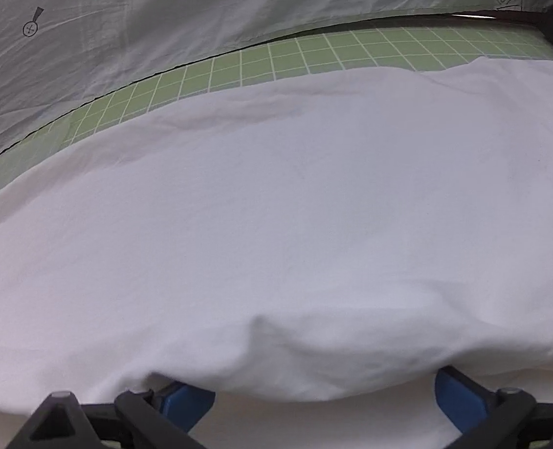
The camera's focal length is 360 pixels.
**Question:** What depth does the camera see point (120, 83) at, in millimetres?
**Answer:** 484 mm.

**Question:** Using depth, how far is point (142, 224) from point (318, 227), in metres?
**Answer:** 0.128 m.

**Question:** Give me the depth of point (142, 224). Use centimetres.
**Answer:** 25.6 cm.

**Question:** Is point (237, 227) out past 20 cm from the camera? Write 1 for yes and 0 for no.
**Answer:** 1

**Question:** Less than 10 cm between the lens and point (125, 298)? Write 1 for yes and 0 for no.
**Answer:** 0

